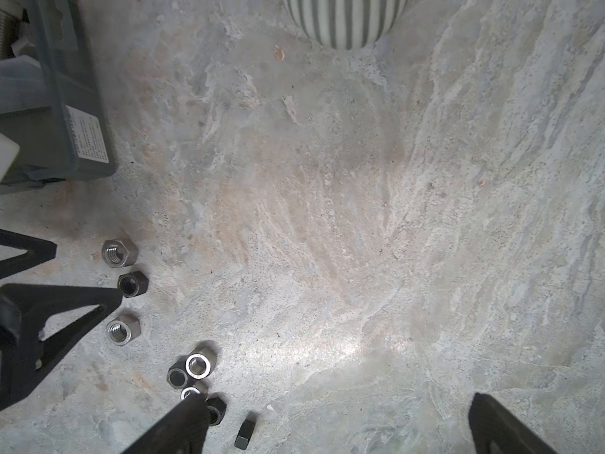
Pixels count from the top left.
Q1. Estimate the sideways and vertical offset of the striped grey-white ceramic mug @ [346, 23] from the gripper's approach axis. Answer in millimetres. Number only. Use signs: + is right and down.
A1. [9, -135]

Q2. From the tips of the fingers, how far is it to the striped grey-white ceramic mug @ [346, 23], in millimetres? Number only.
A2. 207

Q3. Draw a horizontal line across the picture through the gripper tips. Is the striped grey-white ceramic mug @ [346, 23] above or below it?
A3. above

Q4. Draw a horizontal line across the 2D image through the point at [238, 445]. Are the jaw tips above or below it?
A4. above

